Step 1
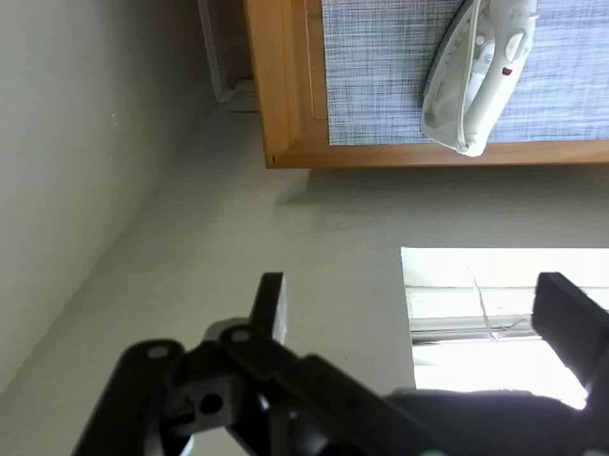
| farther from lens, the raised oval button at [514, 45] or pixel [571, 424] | the raised oval button at [514, 45] |
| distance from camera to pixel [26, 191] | 598 mm |
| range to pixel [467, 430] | 85 mm |
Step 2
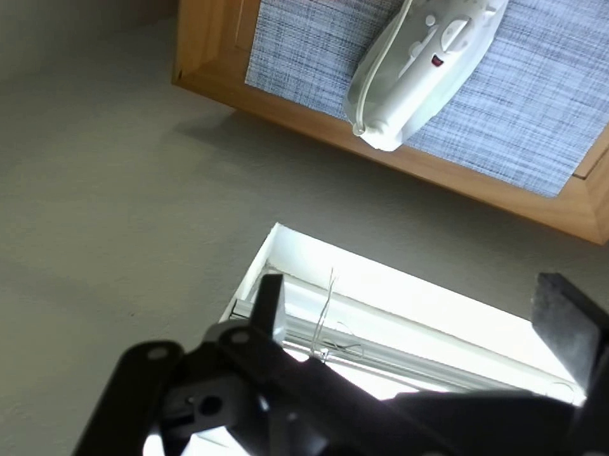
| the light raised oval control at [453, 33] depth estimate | 425 mm |
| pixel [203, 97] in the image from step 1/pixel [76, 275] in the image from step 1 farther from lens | pixel [203, 97] in the image from step 1 |
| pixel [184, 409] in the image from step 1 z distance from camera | 113 mm |
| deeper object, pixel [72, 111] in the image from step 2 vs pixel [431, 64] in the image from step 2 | pixel [72, 111] in the image from step 2 |
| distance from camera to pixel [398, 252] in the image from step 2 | 644 mm |
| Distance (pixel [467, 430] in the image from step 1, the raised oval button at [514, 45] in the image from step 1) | 528 mm |
